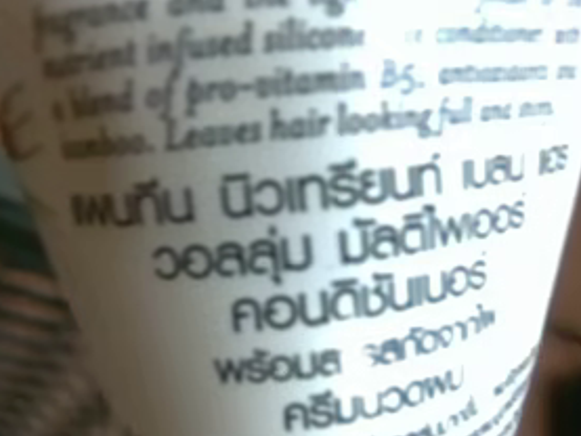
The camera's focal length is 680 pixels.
[request] From the camera, how far is the spot at (418,227)?
[reply] 6 cm
[request] Between the spot at (246,357) and the spot at (418,227), how far is it?
[reply] 2 cm
[request] What's the depth of the spot at (330,191) in this frame?
[reply] 6 cm
[request] Camera-to-spot at (219,13) range?
[reply] 5 cm
[request] What's the z-distance of the spot at (420,271) from the camera?
[reply] 6 cm
